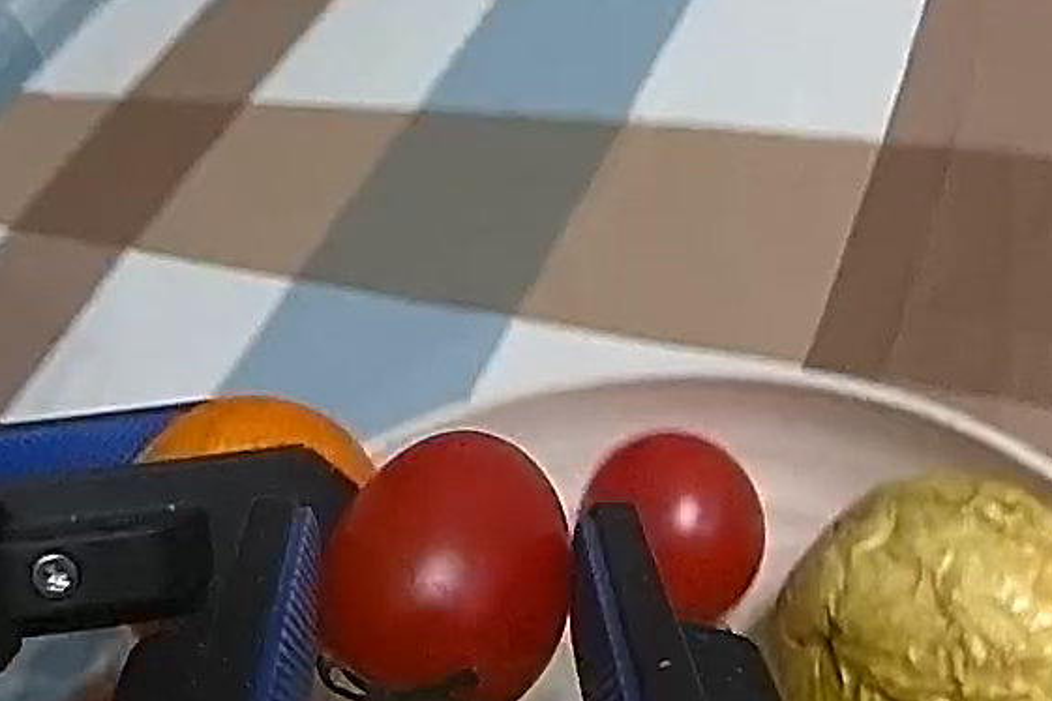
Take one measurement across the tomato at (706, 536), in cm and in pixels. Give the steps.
True span ~ 3.0 cm
Opposite edges: (626, 443), (750, 587)
Span in the image = sqrt((750 - 626)**2 + (587 - 443)**2) = 190 px
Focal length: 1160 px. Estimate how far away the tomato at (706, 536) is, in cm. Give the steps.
Depth = focal length * true span / span in the image = 1160 * 3.0 / 190 = 18.3 cm
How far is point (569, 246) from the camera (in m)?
0.262
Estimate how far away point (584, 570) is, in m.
0.111
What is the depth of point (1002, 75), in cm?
24.4
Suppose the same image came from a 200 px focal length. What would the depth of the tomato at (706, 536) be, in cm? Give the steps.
Depth = focal length * true span / span in the image = 200 * 3.0 / 190 = 3.2 cm
